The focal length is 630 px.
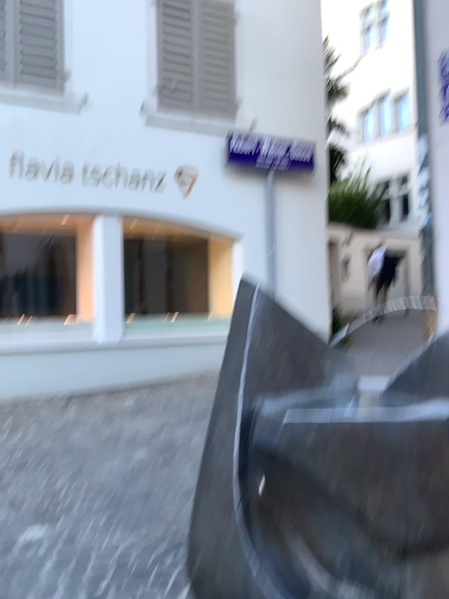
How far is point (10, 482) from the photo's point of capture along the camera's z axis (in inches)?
146

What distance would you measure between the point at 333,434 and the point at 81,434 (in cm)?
287

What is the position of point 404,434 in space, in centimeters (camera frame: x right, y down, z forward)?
(47, 35, 166)

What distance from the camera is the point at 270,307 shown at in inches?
86.6

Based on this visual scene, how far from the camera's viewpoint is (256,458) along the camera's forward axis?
1.98 meters

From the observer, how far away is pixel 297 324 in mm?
2235

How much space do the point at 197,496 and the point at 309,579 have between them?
18.1 inches

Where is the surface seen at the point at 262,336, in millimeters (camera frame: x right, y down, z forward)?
(126, 125, 2126)

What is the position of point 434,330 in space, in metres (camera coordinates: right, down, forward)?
(0.61, 0.09, 1.87)

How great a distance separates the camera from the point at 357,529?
164 cm

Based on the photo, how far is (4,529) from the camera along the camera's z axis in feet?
10.3

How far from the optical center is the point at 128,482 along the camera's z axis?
3625mm

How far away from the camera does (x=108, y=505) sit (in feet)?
11.0

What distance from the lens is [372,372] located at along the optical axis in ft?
7.04
